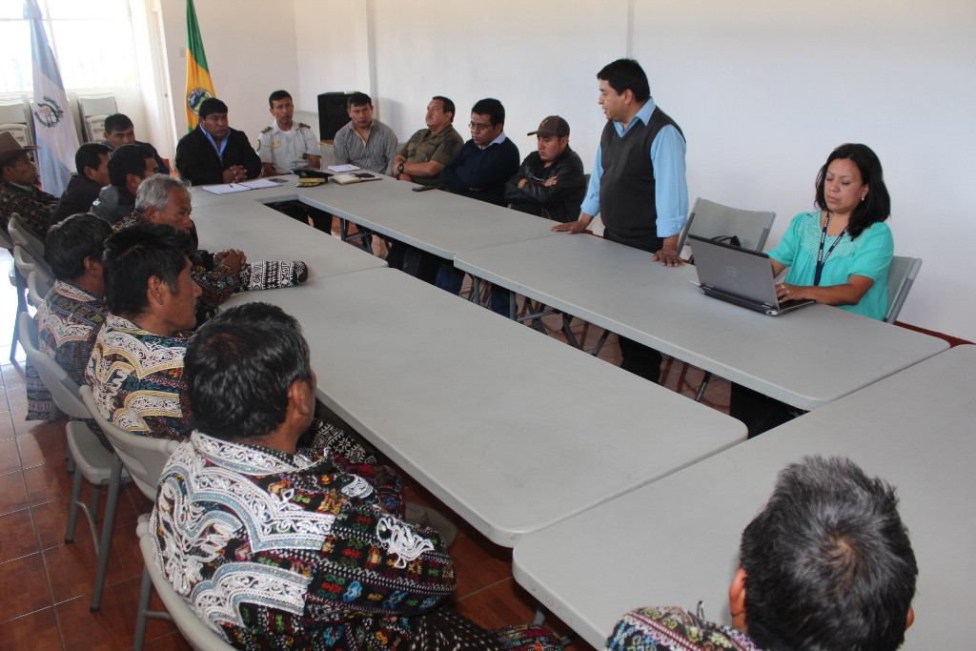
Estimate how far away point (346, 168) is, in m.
5.064
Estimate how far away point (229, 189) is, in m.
4.531
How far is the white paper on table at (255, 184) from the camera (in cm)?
466.2
